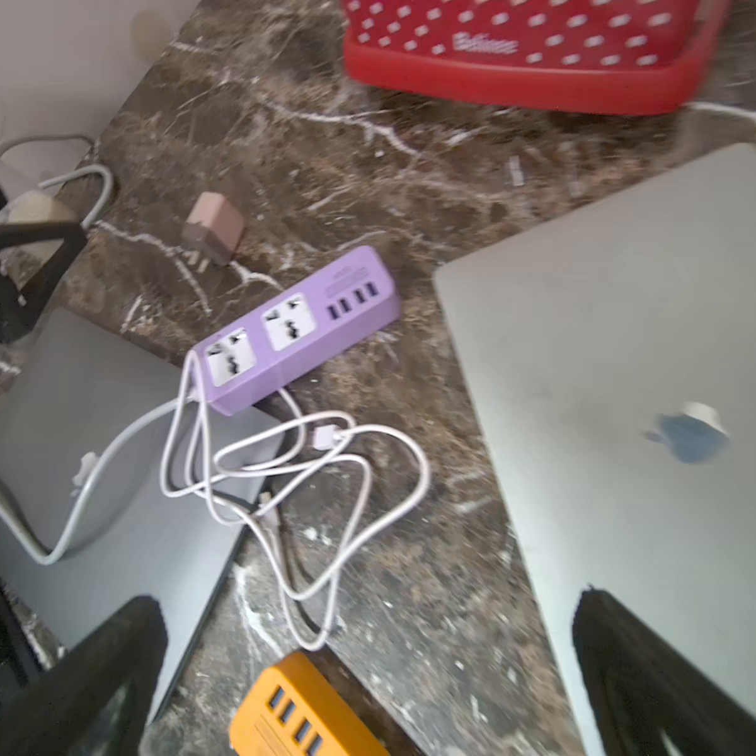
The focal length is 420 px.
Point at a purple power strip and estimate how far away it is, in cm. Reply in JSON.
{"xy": [343, 303], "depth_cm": 30.4}
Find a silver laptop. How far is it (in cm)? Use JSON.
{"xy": [734, 455], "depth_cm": 22.5}
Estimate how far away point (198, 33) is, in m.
0.51
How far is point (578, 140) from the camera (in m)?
0.32
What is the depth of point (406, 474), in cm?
28.9
